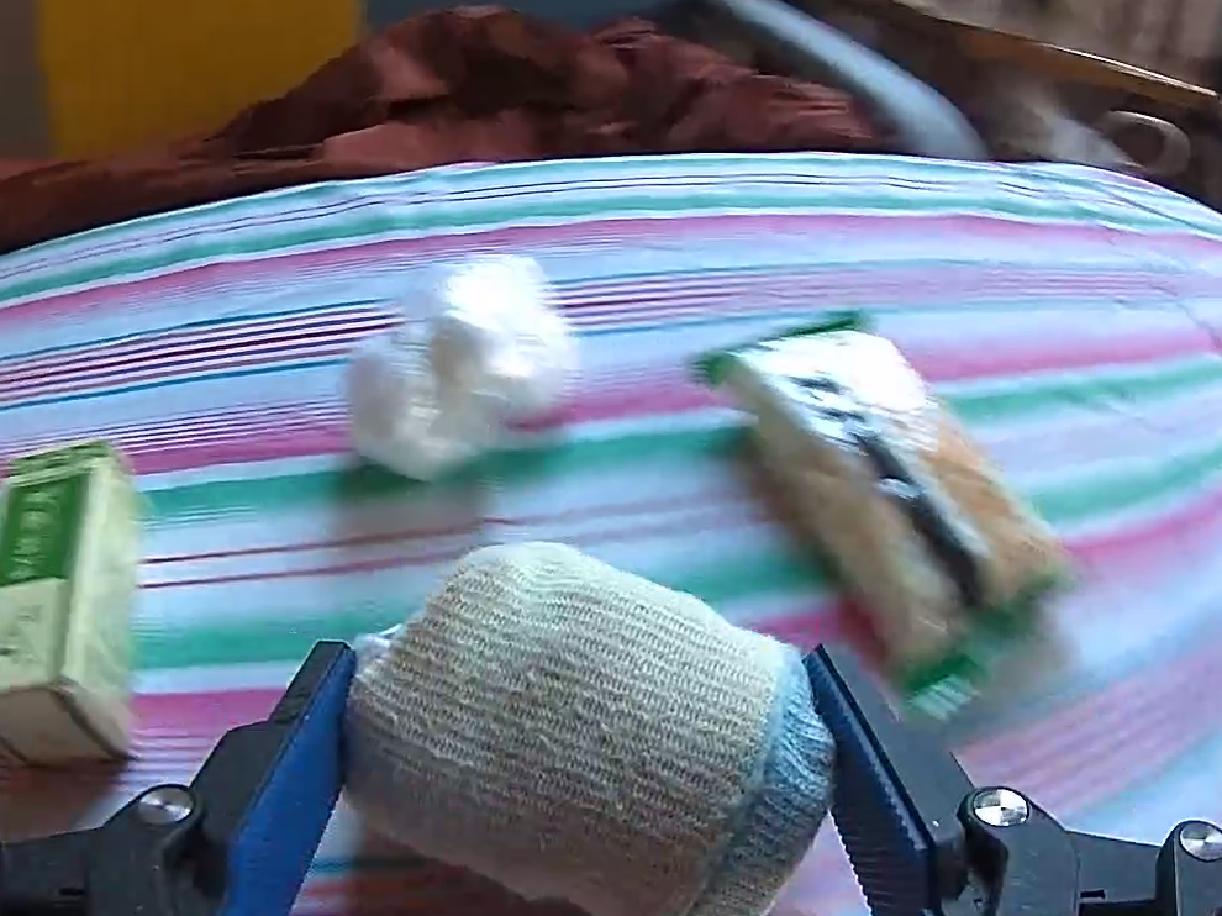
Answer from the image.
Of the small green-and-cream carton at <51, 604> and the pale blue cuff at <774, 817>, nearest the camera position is the pale blue cuff.
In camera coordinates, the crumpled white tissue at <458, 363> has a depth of 7.0in.
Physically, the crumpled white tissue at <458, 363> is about 2.6in in length.
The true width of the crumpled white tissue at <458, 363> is 1.8in.
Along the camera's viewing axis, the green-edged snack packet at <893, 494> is 6.3in out.
